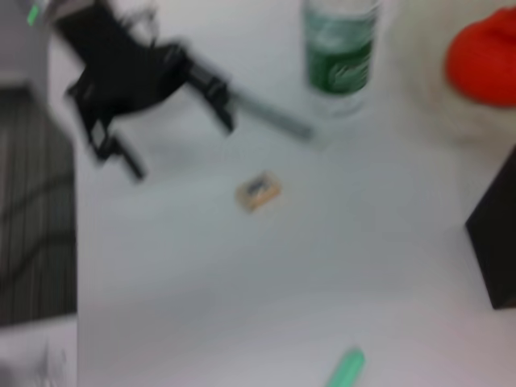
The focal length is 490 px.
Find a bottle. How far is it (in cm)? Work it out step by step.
Location: (339, 26)
Edge pixels: (305, 58), (371, 58)
Span in the image = 371 - 305 = 66 px
True span ≈ 5.3 cm
Distance = focal length · true span / span in the image = 490 · 5.3 / 66 = 39.3 cm
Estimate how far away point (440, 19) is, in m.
0.470
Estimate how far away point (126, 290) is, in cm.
37.7
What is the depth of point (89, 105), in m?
0.355
